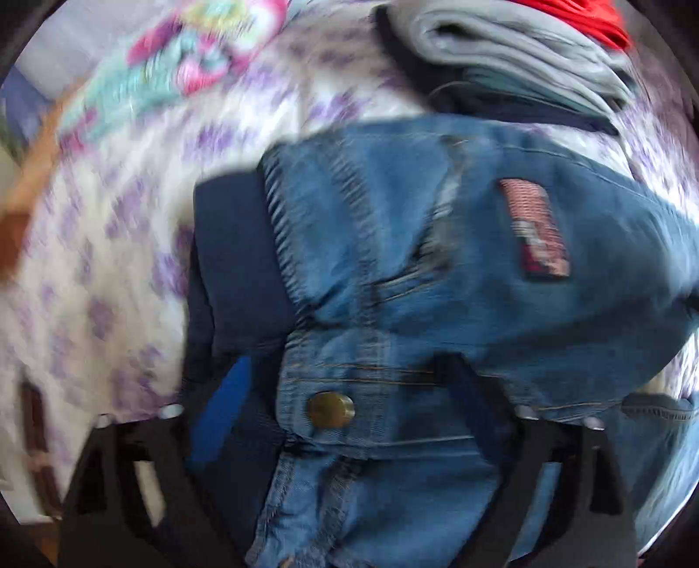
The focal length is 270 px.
Estimate the distance from the camera to point (205, 353). (in inches)

Approximately 4.4 inches.

Estimate the distance from the camera to point (442, 229). (in inches)

Approximately 4.7 inches.

Estimate the distance from the camera to point (258, 363). (in inches)

Approximately 4.3 inches.

